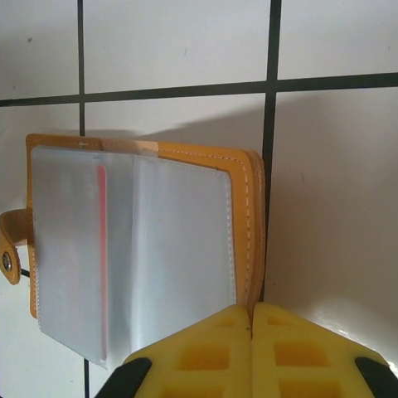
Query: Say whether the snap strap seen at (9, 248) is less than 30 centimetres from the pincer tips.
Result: yes
